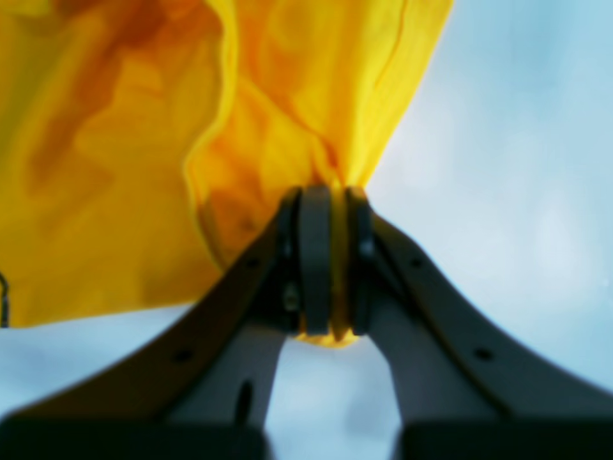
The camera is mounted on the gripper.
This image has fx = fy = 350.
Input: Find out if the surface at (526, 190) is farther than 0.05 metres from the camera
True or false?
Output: True.
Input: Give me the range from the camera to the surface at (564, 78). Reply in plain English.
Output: It's roughly 0.108 metres from the lens.
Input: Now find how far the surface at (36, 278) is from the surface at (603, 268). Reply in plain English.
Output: I get 0.197 metres.
